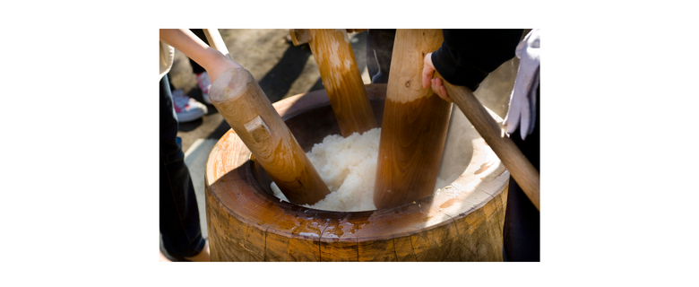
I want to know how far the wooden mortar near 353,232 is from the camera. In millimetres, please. It's roughly 965 millimetres from the lens.
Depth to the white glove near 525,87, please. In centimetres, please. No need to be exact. Depth: 93 centimetres.
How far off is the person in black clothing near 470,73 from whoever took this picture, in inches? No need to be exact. The person in black clothing near 470,73 sits about 38 inches away.
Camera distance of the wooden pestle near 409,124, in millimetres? Maybe 1162 millimetres.
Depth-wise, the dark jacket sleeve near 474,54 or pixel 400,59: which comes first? The dark jacket sleeve near 474,54 is closer.
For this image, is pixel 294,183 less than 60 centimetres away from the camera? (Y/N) N
